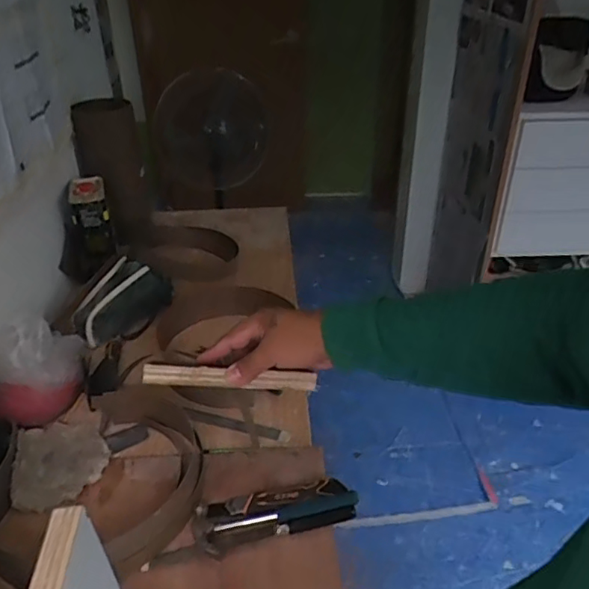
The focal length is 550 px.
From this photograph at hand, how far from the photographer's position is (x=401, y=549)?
1.499 meters

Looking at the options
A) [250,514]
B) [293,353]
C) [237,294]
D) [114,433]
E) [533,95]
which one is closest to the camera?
[293,353]

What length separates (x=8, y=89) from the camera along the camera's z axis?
1.125m

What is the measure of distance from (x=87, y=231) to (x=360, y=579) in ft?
3.773

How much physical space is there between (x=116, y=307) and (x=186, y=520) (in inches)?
22.93

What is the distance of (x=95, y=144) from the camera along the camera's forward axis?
160.8cm

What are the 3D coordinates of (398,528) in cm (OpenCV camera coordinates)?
(29.0, 65.5, 154.4)

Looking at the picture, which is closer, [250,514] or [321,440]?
[250,514]

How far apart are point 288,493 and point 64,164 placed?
3.477 feet

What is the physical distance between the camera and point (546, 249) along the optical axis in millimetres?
1831

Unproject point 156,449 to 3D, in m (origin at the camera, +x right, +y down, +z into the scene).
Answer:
(-0.256, 0.288, 1.022)

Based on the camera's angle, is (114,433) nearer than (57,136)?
Yes

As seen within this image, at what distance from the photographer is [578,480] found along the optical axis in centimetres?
163.4

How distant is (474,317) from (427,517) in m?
1.296

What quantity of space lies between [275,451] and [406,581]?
27.61 inches

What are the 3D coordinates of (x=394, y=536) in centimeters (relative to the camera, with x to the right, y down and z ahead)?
(27.6, 67.0, 152.5)

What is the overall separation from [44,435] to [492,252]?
1.424 m

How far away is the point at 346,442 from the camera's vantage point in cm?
176.1

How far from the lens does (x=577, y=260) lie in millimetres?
1876

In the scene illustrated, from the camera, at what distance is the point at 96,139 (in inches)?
63.30

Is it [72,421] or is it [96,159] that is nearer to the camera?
[72,421]

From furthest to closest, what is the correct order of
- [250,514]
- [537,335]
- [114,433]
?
[114,433], [250,514], [537,335]

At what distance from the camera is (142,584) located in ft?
2.588
